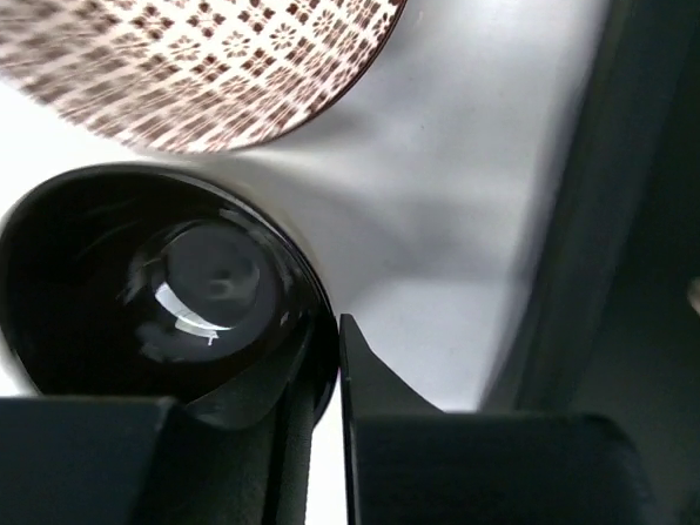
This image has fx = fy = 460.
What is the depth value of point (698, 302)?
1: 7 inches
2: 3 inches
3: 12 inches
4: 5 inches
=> 1
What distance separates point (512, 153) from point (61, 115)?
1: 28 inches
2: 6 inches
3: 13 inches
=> 2
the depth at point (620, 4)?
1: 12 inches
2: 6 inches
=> 2
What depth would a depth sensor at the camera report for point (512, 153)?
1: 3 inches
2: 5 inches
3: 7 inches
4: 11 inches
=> 3
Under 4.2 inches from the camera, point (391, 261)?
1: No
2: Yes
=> 1
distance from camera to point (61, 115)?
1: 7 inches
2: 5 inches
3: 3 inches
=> 2
